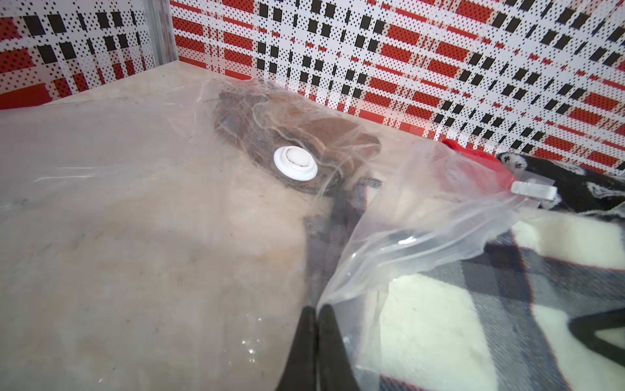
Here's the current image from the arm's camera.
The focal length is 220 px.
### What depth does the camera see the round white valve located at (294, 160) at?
Approximately 0.291 m.

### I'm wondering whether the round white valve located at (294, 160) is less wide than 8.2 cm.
Yep

